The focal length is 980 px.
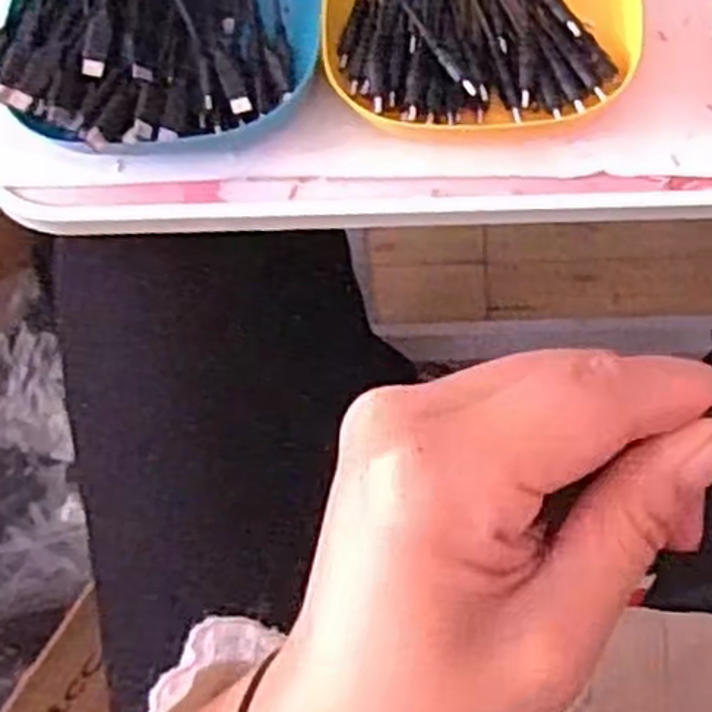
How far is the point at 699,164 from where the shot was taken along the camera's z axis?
40.4 cm

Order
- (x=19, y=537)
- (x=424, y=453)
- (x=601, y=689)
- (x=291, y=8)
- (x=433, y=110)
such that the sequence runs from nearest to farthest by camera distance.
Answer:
(x=424, y=453)
(x=601, y=689)
(x=433, y=110)
(x=291, y=8)
(x=19, y=537)

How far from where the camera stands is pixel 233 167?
1.417 ft

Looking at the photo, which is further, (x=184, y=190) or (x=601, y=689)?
(x=184, y=190)

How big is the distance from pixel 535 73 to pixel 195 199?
16.0 cm

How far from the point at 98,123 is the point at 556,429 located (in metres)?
0.280

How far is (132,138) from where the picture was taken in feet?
1.365

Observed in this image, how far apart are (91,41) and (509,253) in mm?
590

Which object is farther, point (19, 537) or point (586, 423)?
point (19, 537)

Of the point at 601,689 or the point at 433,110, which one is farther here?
the point at 433,110

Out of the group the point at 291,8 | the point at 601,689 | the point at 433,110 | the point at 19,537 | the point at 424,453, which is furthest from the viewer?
the point at 19,537

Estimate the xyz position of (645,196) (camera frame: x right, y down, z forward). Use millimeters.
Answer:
(125, -69, 408)

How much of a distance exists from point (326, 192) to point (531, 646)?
0.269 m

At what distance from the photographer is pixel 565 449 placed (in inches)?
7.57

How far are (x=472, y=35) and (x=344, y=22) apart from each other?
57 millimetres

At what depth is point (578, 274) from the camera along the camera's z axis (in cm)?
94.0

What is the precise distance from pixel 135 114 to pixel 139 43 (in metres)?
0.036

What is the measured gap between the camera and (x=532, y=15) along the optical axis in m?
0.419

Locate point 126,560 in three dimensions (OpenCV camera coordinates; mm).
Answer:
(-106, 95, 502)

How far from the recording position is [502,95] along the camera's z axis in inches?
16.31

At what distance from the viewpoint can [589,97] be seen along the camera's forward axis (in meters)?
0.407

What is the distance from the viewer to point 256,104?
1.375 ft

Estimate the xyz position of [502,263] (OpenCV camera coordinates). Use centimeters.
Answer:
(14.4, -9.1, 95.3)
